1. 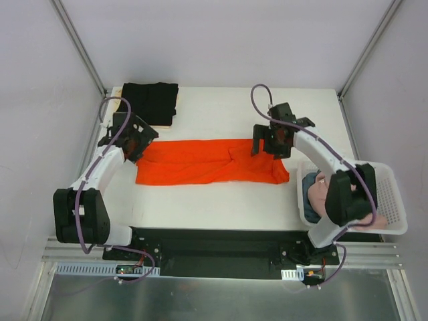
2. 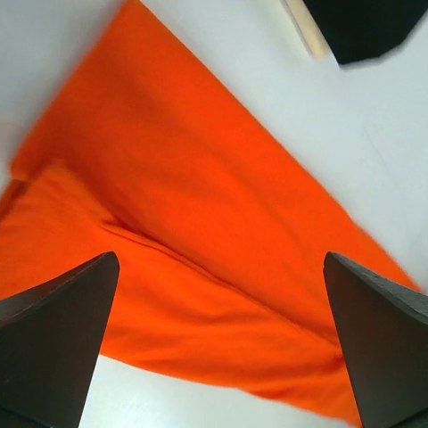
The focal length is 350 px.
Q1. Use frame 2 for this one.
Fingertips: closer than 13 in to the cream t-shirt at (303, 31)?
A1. Yep

